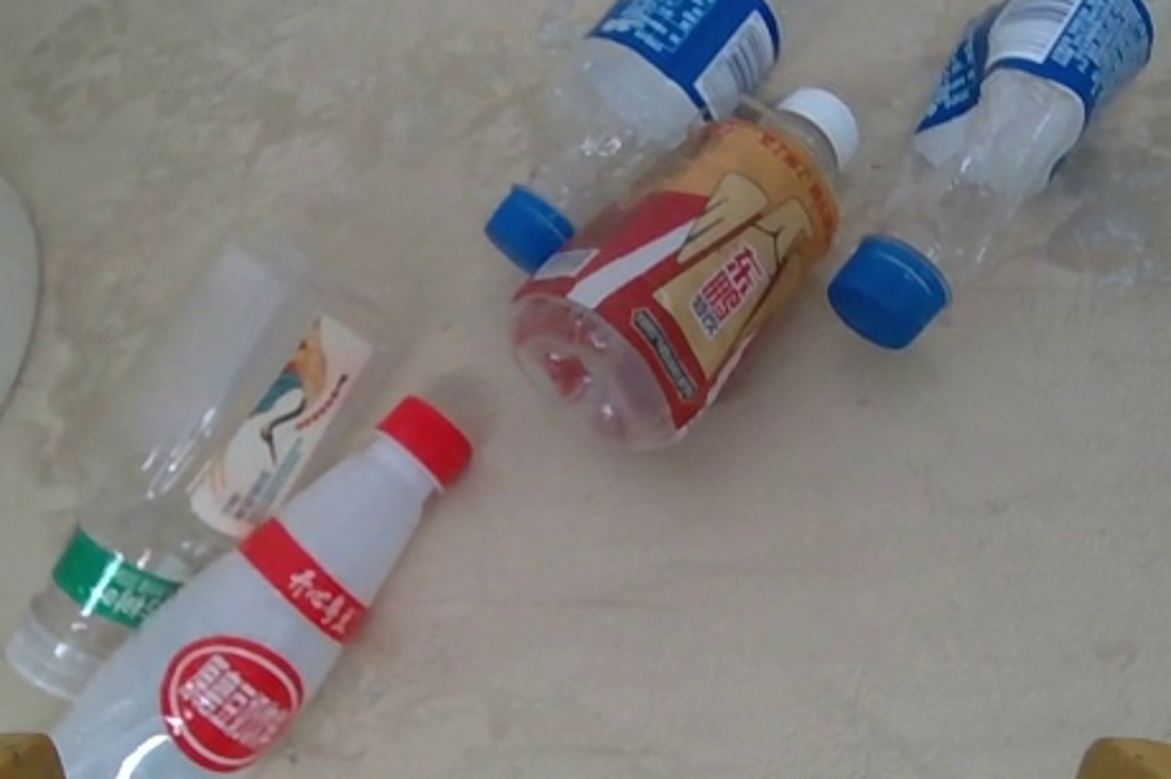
Q: If objects are stored in an array ordered by image column, with index 0 at the left, which gets the last index: the blue cap at (889, 291) or the white red-capped bottle at (199, 696)?
A: The blue cap.
Q: When swapping the white red-capped bottle at (199, 696) and the white cap at (815, 105), which object travels toward the right of the frame: the white red-capped bottle at (199, 696) or the white cap at (815, 105)?
A: The white red-capped bottle.
Q: Would pushing the white cap at (815, 105) to the left, as seen from the camera, move it toward the labelled bottle at (635, 322)?
A: Yes.
Q: Suppose a calibration error shifted a marker from the labelled bottle at (635, 322) to the blue cap at (889, 291). In which direction is the shift, left or right?
A: Right.
Q: Which would take fewer copies to span the length of a table: the labelled bottle at (635, 322) or the blue cap at (889, 291)?
A: The labelled bottle.
